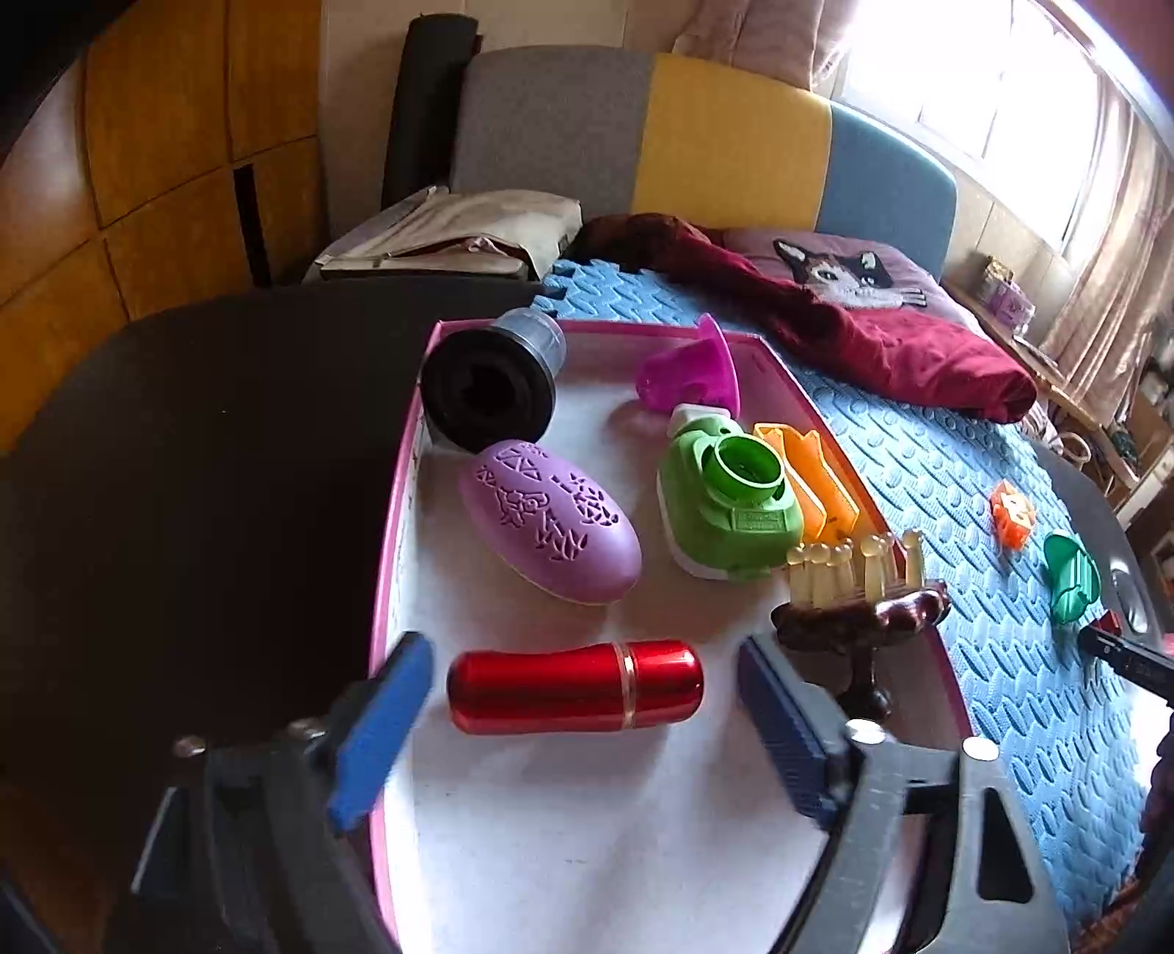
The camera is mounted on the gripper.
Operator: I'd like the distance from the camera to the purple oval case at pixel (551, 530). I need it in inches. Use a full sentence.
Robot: The purple oval case at pixel (551, 530) is at a depth of 5.5 in.
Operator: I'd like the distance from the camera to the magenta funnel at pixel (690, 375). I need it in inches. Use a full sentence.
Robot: The magenta funnel at pixel (690, 375) is at a depth of 8.0 in.
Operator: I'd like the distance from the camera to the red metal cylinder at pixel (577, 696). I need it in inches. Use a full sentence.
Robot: The red metal cylinder at pixel (577, 696) is at a depth of 4.4 in.
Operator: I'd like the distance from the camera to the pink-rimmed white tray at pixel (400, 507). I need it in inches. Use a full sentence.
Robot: The pink-rimmed white tray at pixel (400, 507) is at a depth of 5.6 in.
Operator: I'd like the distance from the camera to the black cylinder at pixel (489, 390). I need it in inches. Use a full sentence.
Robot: The black cylinder at pixel (489, 390) is at a depth of 6.9 in.
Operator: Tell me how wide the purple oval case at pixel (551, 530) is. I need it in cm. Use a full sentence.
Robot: To grasp the purple oval case at pixel (551, 530), the gripper must open about 4.0 cm.
